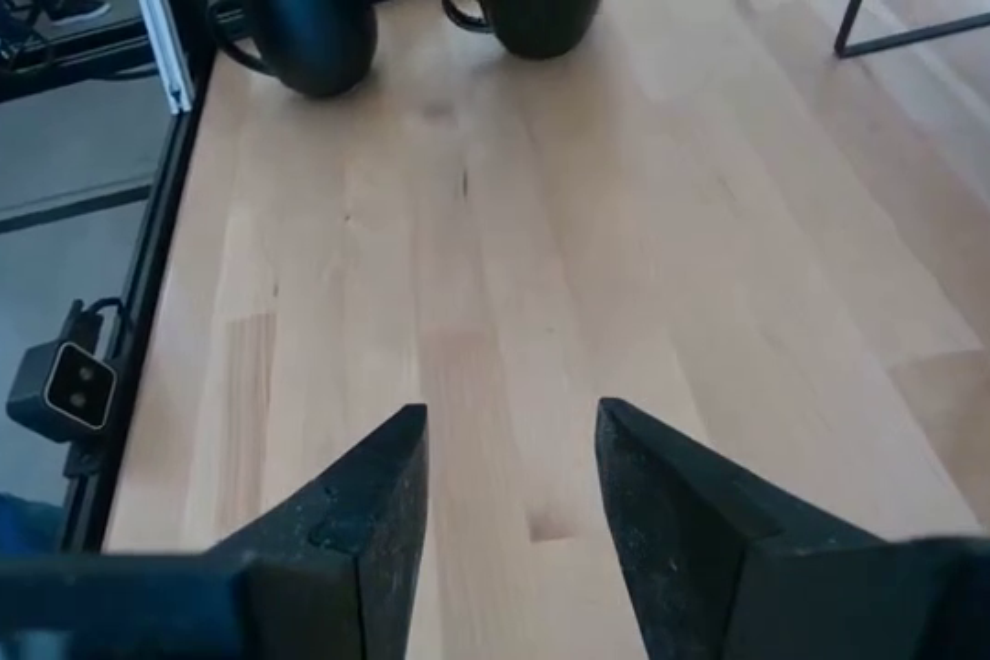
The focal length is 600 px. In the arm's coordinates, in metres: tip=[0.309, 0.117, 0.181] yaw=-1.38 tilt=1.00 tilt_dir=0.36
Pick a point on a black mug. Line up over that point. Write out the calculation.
Black mug: at (316, 35)
Where the gripper would land: (587, 621)
Error right in the image ≈ -0.152 m
Error up in the image ≈ 0.408 m
Image right, in the arm's axes = (cos(yaw), sin(yaw)) = (cos(-1.38), sin(-1.38)) = (0.190, -0.982)
Image up, in the arm's axes = (-sin(yaw), cos(yaw)) = (0.982, 0.190)
Move = error right × image right + error up × image up = -0.152 × (0.190, -0.982) + 0.408 × (0.982, 0.190) = (0.372, 0.227) m
Goal = tip + move = (0.309, 0.117) + (0.372, 0.227) = (0.681, 0.344) m
Length of the move = √(0.372² + 0.227²) = 0.436 m
Lined up before the move (within 0.02 m)? 0.436 ≥ 0.02, so no
